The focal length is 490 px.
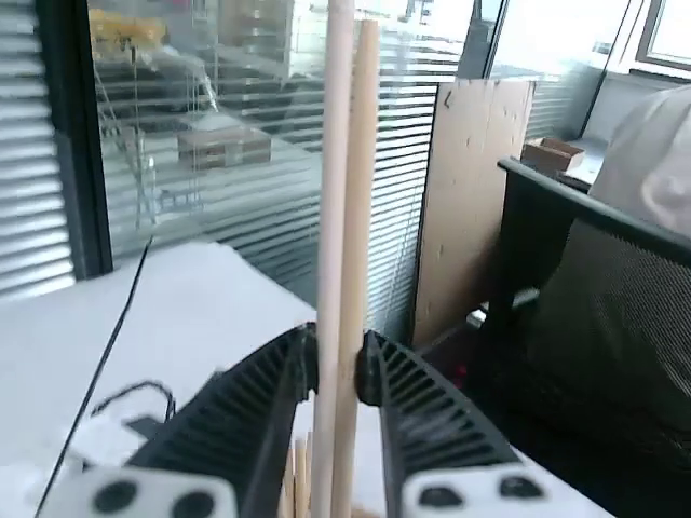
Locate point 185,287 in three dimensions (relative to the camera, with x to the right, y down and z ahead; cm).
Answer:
(-21.9, 5.1, 69.7)

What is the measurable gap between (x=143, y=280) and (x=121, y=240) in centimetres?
8.4

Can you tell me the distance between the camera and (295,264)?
40.84 inches

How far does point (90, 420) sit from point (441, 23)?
0.989 m

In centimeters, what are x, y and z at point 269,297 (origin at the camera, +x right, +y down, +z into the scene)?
(-10.0, 6.5, 70.0)

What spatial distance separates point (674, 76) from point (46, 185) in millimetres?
2233

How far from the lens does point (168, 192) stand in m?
0.771

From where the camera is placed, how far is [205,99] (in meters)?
0.755

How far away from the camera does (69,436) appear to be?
18.42 inches

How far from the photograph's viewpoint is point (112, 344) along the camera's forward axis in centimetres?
58.1

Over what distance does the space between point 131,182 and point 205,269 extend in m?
0.165

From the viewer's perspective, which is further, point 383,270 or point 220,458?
point 383,270

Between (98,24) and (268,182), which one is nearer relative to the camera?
(98,24)

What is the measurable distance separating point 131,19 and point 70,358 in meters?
0.424

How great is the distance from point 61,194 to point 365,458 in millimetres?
493

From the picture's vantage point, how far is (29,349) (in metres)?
0.559

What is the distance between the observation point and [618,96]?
2023 millimetres

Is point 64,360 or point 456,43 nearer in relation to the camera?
point 64,360

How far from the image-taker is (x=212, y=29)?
0.713 meters

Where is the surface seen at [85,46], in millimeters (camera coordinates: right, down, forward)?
(-296, -239, 574)

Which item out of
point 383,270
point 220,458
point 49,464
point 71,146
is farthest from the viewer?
point 383,270

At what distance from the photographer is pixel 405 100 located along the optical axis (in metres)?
1.071

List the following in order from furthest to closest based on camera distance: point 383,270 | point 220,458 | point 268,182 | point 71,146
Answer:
point 383,270 > point 268,182 > point 71,146 > point 220,458
